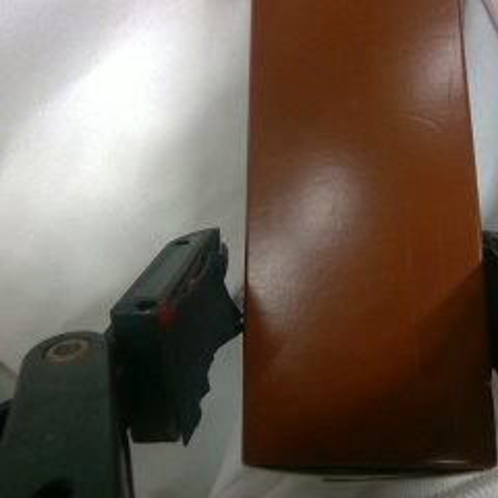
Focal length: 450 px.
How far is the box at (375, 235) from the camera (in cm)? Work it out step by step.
Real size ≈ 4.5 cm
Opposite edges: (247, 235), (480, 235)
Apparent size = 480 - 247 = 233 px
Depth = focal length · real size / apparent size = 450 · 4.5 / 233 = 8.7 cm
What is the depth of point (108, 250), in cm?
15.9
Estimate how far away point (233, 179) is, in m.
0.163
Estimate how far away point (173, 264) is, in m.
0.085
